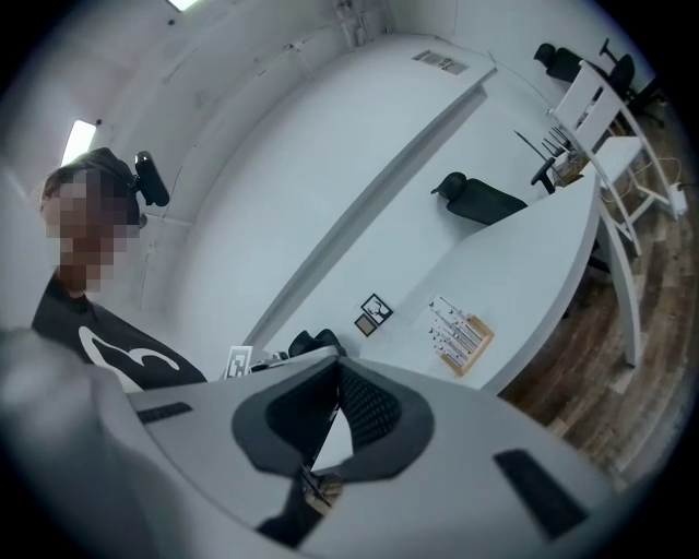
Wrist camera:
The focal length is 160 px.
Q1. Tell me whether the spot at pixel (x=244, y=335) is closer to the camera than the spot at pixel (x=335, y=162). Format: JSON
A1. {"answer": false}

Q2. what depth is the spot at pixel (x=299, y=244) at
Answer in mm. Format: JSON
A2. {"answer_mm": 1133}

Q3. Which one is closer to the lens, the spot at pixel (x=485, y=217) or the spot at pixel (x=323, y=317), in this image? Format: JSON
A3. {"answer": "spot at pixel (x=485, y=217)"}

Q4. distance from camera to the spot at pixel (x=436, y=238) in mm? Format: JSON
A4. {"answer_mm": 1036}

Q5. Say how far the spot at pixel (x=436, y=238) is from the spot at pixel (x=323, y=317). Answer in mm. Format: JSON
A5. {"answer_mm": 997}

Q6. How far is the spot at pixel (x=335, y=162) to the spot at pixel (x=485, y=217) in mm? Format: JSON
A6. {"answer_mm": 1026}

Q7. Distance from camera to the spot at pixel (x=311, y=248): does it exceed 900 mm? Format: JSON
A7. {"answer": true}

